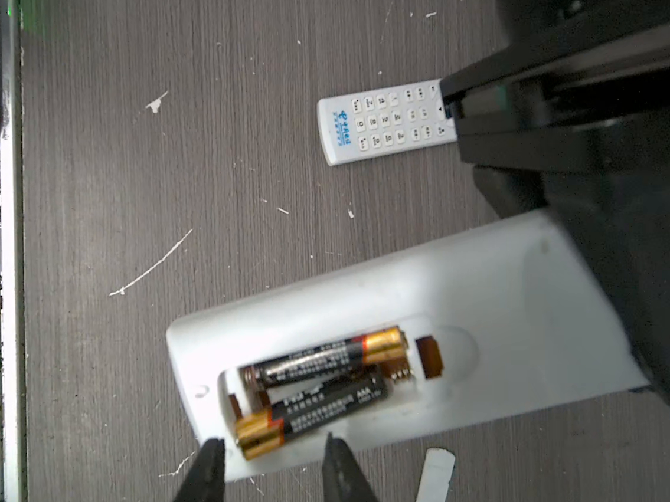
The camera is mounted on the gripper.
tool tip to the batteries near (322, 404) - 2 cm.
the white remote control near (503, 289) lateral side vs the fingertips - Right.
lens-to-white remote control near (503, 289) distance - 10 cm.
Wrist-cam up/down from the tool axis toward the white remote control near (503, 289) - Up.
